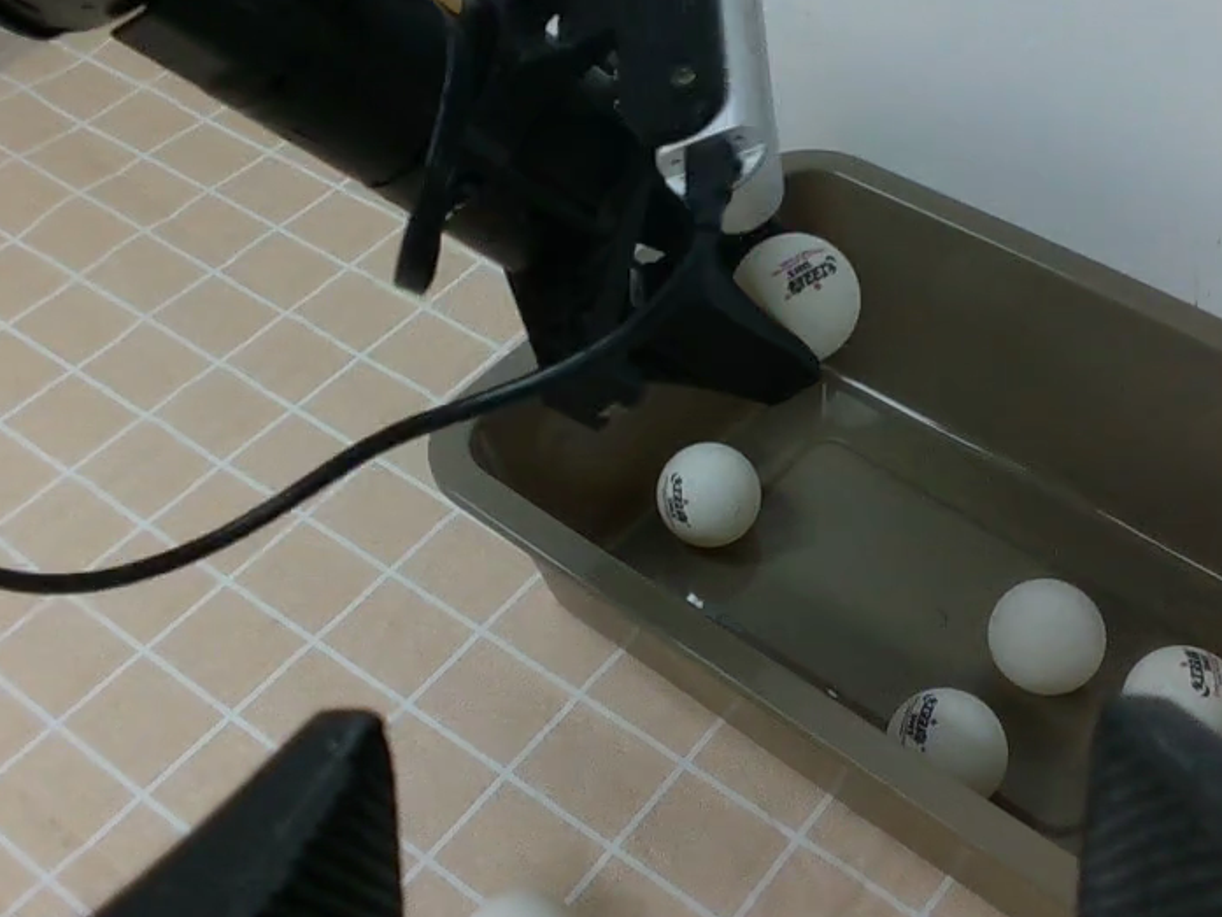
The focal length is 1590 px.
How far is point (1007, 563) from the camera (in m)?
0.606
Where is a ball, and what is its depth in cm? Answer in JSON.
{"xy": [1049, 633], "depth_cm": 54.0}
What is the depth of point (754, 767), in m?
0.549
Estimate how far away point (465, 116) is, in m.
0.378
